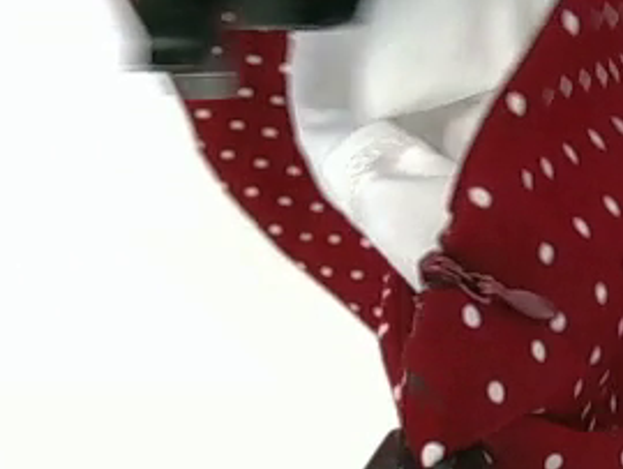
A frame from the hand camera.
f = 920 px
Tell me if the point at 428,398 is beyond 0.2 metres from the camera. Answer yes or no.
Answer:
no
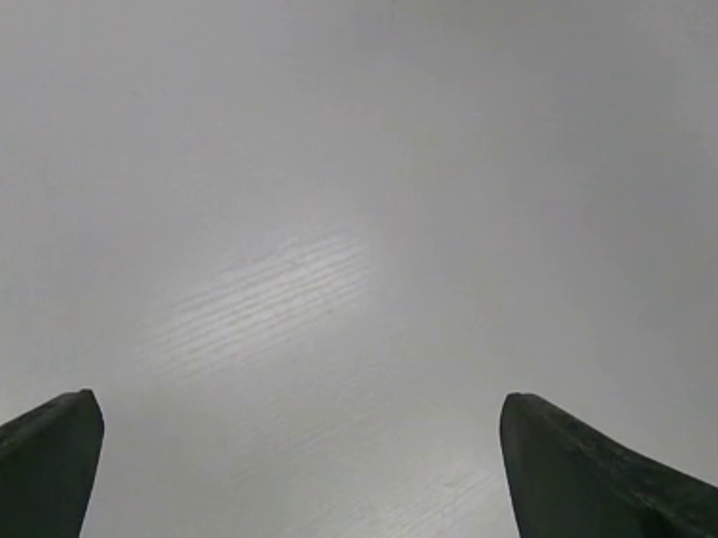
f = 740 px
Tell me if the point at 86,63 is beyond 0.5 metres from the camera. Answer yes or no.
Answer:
no
